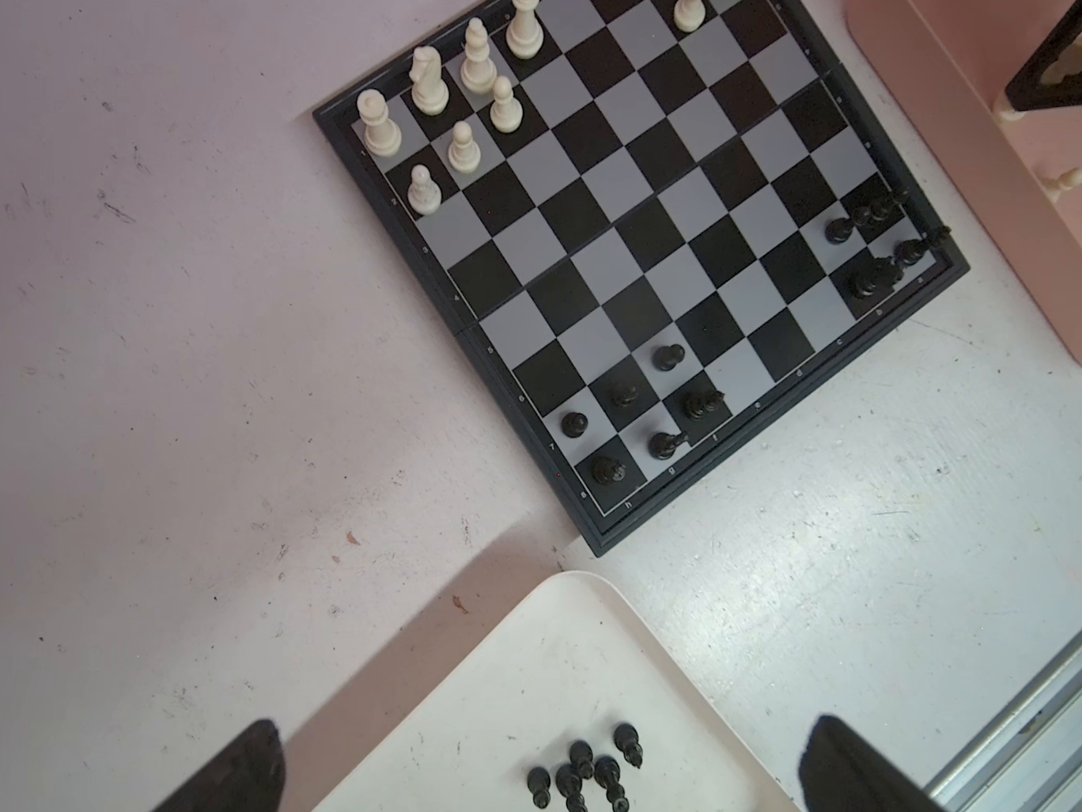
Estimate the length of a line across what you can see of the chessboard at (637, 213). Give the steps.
Actual size ~ 24.7 cm
Edges: (454, 333), (848, 76)
Apparent size = sqrt((848 - 454)**2 + (333 - 76)**2) = 470 px
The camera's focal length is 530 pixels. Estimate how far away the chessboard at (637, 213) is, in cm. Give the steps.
Depth = focal length * actual size / apparent size = 530 * 24.7 / 470 = 27.9 cm
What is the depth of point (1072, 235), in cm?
27.0
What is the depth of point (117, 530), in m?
0.268
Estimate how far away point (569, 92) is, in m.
0.273
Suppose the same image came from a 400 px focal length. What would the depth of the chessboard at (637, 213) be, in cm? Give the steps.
Depth = focal length * actual size / apparent size = 400 * 24.7 / 470 = 21.0 cm
